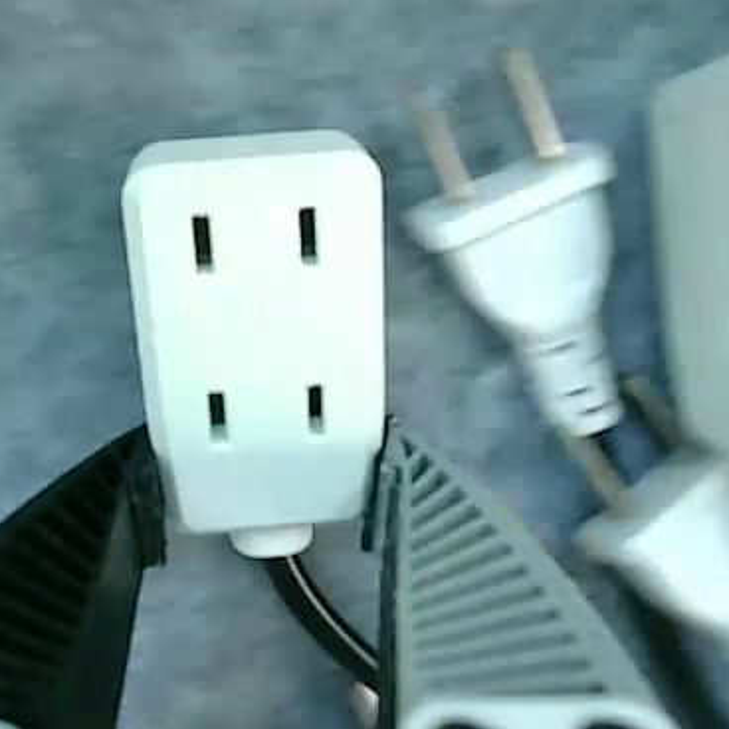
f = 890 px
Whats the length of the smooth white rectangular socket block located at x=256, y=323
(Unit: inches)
Maybe 2.4 in.
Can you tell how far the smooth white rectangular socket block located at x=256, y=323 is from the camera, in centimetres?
11.7 cm or so.
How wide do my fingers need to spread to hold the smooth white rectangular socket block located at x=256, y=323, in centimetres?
Something like 3.2 cm.
